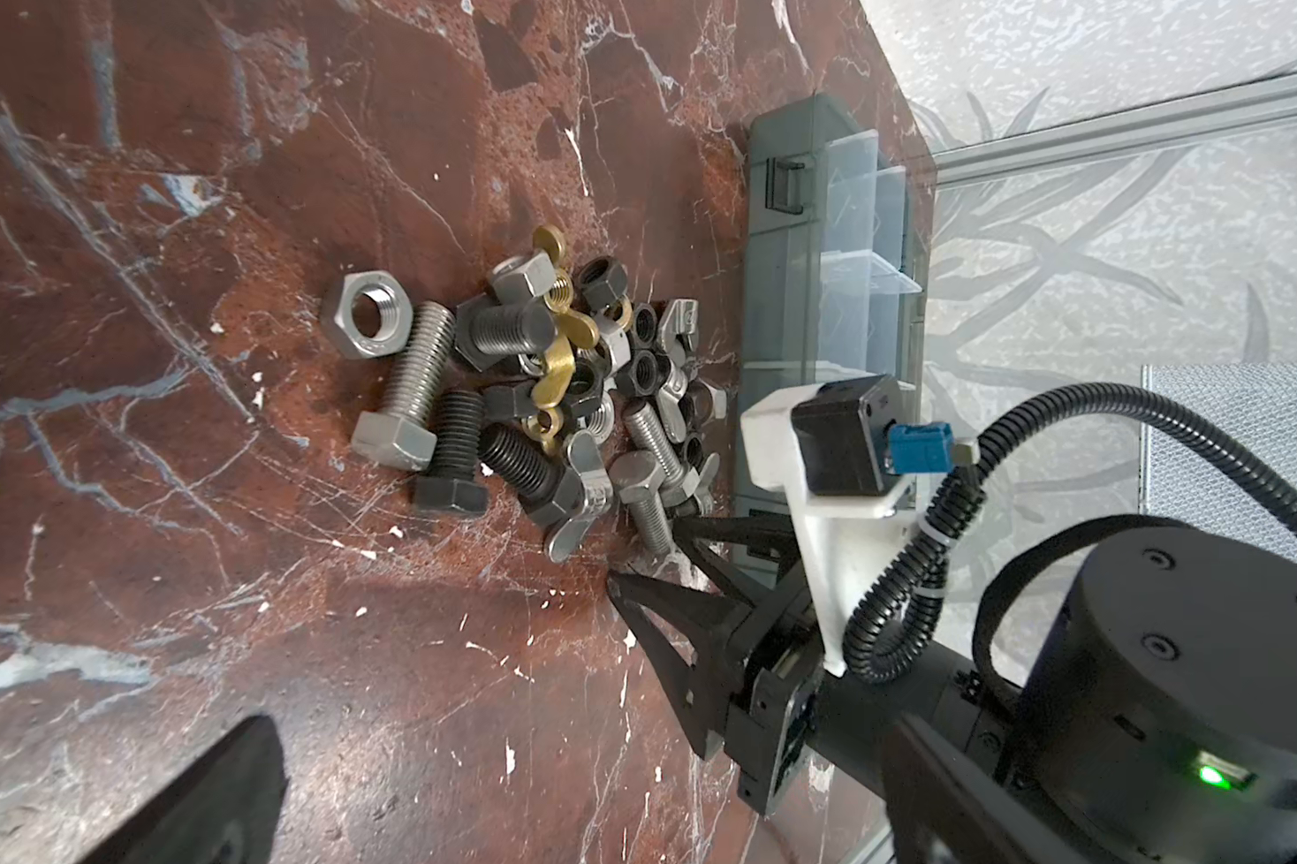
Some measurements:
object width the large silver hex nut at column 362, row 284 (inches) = 1.1
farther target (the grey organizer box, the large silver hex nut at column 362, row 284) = grey organizer box
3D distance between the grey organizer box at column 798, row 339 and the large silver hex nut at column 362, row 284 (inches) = 10.0
